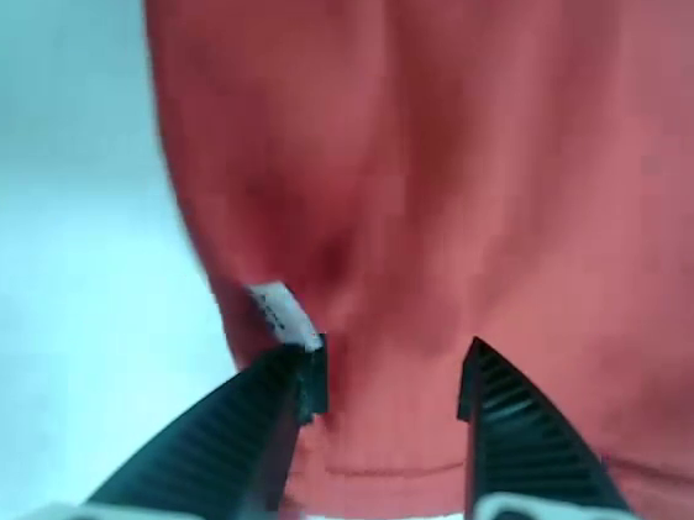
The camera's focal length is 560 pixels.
I want the one farther from the camera, the spot at pixel (192, 381) or the small white tag near (280, 315). Reply in plain English.
Answer:
It's the spot at pixel (192, 381).
Say the depth of the red shirt near (443, 163). (Unit: m) Reply in plain English.
Answer:
It's 0.132 metres away.
the spot at pixel (478, 250) further than 0.058 metres from cam
Answer:
yep
